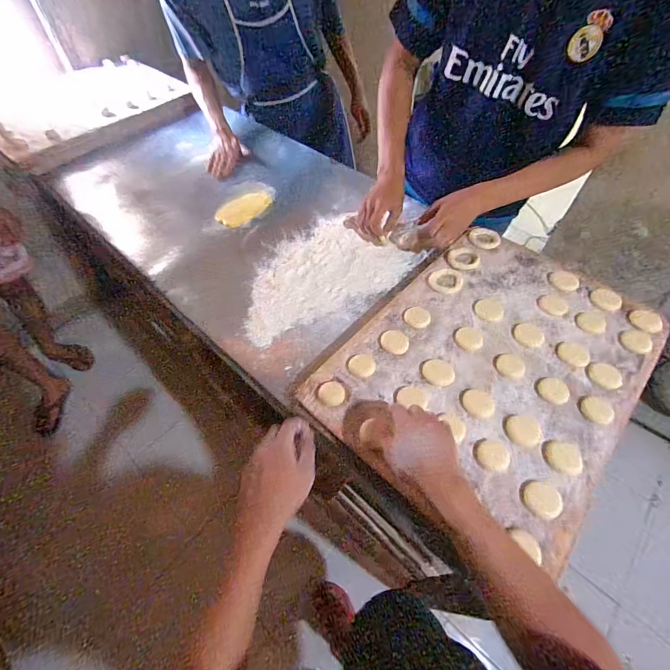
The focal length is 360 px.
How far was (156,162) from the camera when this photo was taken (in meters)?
1.068

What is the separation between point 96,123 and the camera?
1.180m

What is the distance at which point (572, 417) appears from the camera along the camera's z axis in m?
0.605

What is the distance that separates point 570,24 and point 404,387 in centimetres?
68.2

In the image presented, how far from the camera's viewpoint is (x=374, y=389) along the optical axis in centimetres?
62.3

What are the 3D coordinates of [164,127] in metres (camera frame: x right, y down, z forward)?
(-0.617, -0.751, 1.269)

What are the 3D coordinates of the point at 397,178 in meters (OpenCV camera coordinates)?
(0.146, -0.372, 0.846)

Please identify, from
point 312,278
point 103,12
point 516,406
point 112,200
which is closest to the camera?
point 516,406

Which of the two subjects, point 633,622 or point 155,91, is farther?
point 633,622

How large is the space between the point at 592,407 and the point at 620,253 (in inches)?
60.34

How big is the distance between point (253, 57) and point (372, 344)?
1.014m

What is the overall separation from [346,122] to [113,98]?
83.9cm

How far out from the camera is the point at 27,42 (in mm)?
1283

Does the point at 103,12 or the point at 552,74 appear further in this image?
the point at 103,12

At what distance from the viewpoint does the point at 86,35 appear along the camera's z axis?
4.381ft

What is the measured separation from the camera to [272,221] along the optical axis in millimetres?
920

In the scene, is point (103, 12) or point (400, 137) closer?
point (400, 137)

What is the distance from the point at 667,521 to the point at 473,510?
1.909m

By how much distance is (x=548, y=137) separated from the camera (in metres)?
0.770

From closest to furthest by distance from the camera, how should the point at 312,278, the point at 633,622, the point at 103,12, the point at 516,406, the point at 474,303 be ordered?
1. the point at 516,406
2. the point at 474,303
3. the point at 312,278
4. the point at 103,12
5. the point at 633,622

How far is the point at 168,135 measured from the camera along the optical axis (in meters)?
1.229

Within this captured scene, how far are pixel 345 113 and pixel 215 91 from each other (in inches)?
17.83

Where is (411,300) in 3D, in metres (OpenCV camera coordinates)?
(0.154, -0.071, 0.735)
